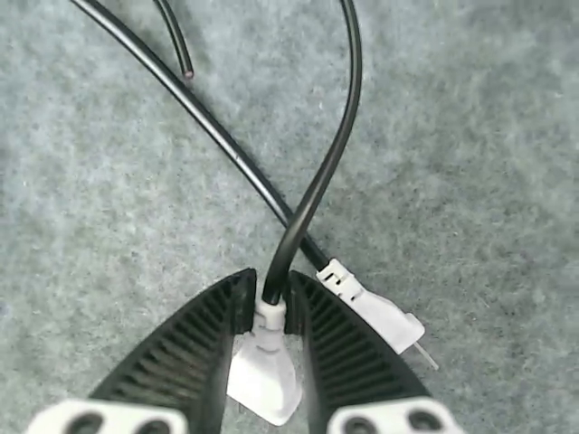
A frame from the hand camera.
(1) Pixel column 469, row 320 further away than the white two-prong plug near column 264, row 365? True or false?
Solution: true
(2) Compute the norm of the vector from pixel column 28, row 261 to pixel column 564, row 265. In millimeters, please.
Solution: 198 mm
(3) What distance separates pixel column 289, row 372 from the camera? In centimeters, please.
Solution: 13.6 cm
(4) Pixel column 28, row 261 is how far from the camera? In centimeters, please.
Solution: 15.2 cm
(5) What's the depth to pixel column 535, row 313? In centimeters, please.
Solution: 15.5 cm
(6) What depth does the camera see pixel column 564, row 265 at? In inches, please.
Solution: 6.0 in
